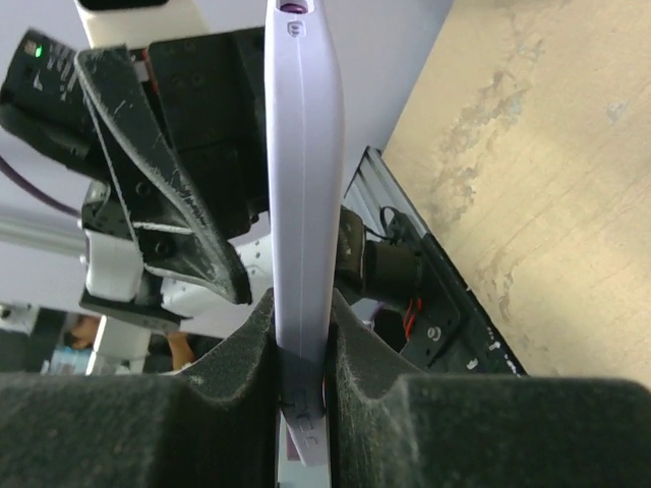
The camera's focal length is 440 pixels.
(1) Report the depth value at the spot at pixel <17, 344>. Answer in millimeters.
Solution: 1039 millimeters
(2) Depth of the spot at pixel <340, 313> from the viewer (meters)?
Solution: 0.115 meters
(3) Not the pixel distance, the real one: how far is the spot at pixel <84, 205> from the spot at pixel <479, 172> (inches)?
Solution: 13.9 inches
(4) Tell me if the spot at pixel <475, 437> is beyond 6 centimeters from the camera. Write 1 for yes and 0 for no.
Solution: 0
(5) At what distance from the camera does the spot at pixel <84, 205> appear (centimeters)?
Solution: 32.4 centimeters
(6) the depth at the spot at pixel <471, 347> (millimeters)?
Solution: 386 millimeters
